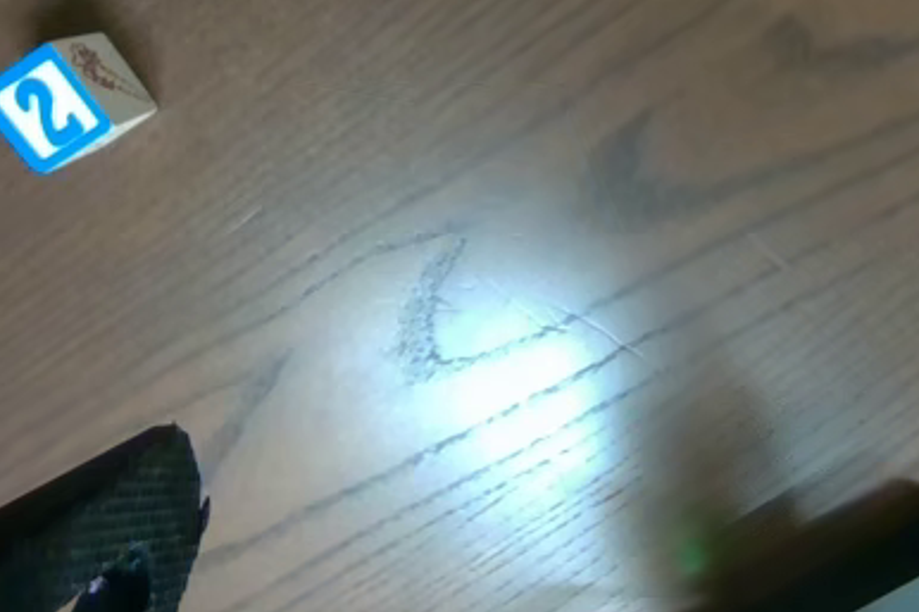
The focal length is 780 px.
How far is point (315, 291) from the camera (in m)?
0.277
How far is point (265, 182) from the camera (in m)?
0.264
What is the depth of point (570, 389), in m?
0.293
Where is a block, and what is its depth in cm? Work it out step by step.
Location: (67, 101)
Edge pixels: (9, 142), (123, 60)
Size in the image = √((123 − 9)² + (142 − 60)²) = 140 px
Physical size ≈ 4.1 cm
Depth = focal length × physical size / size in the image = 780 × 4.1 / 140 = 22.8 cm
